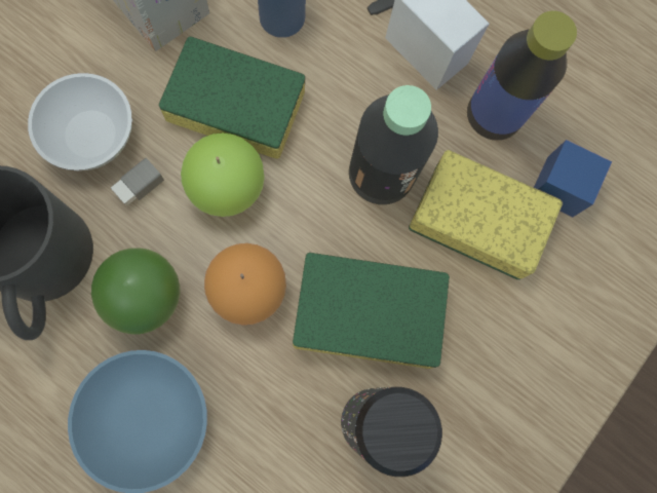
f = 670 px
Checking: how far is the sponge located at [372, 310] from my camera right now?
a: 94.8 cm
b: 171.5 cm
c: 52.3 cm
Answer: c
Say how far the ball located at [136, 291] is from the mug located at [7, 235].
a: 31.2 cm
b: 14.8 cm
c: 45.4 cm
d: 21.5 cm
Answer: b
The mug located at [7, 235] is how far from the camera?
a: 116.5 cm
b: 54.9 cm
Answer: b
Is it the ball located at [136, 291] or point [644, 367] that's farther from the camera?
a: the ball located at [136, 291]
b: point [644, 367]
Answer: b
